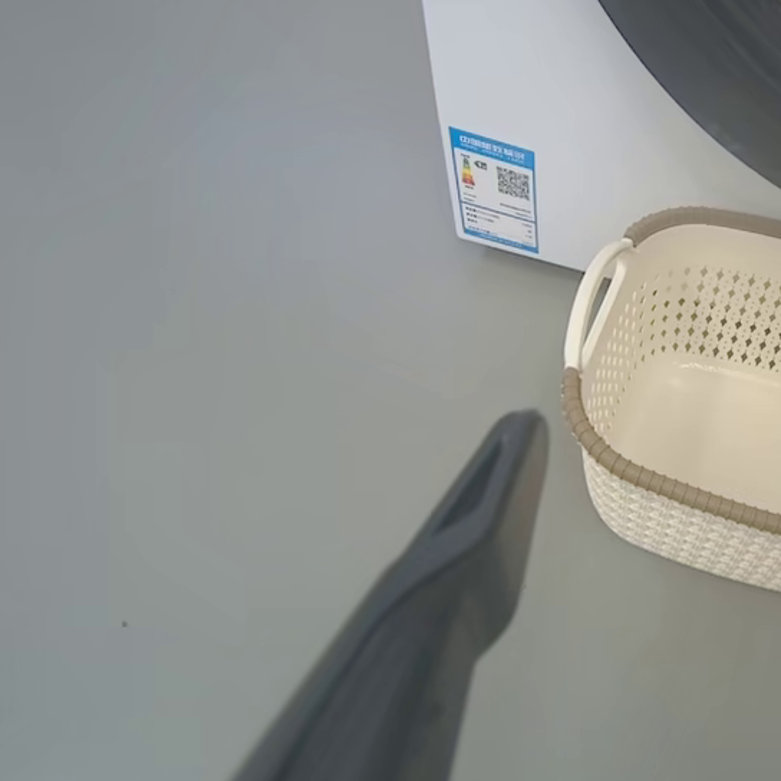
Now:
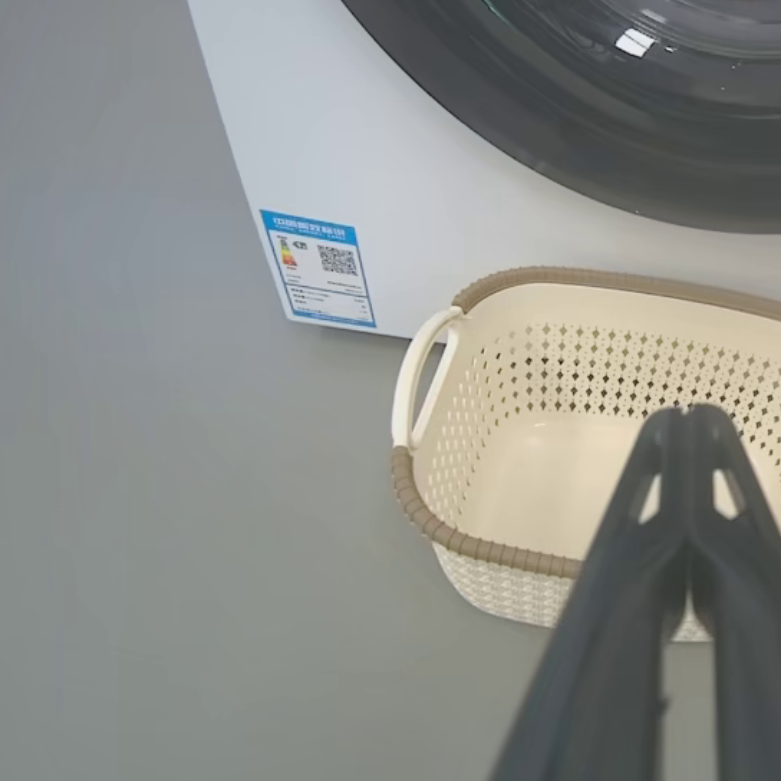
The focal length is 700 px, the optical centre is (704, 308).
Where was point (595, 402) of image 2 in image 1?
[738, 350]
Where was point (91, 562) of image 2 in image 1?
[277, 437]
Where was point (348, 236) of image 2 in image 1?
[527, 160]
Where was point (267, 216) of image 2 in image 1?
[454, 133]
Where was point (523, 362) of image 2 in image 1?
[676, 302]
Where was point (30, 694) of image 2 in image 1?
[221, 548]
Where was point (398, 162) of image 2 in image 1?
[585, 92]
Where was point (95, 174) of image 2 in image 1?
[292, 83]
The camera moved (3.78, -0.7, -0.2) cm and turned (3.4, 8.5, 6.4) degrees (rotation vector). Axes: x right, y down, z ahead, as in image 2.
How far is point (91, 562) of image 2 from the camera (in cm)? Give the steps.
Match in image 1: (277, 437)
Lens distortion: too large to triangulate
Depth ≈ 41.3 cm
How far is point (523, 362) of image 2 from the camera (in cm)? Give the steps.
Match in image 1: (676, 302)
Lens distortion: small
Without the rotation = (676, 302) rotated by (-3.4, -8.5, -6.4) degrees = (573, 353)
Shift in x = 573 - 523 = 50 px
Pixels from centre = 573 - 704 = -131 px
Depth = (focal length × move right - pixels from centre × move ahead) / shift = (700 × 3.78 - (-131) × (-0.2)) / 50 = (2646 - 26.2) / 50 = 2619.8 / 50 = 52.4 cm
